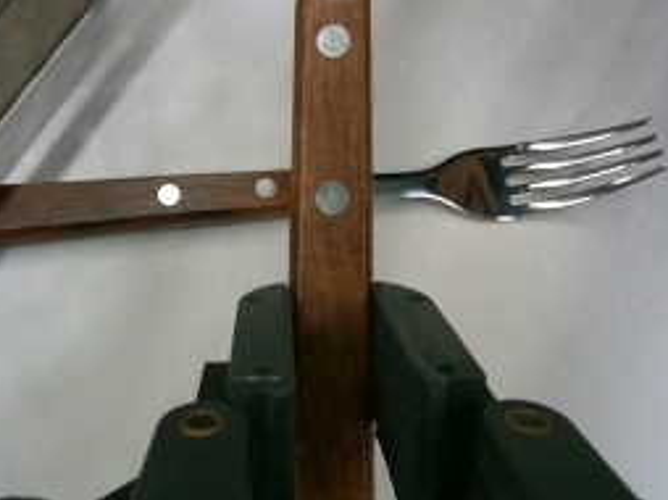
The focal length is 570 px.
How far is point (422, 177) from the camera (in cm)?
17.2
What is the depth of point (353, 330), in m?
0.091
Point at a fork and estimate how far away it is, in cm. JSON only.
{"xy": [503, 182], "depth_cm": 17.6}
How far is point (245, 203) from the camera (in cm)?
15.9
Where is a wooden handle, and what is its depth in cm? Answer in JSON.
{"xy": [332, 127], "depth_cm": 9.0}
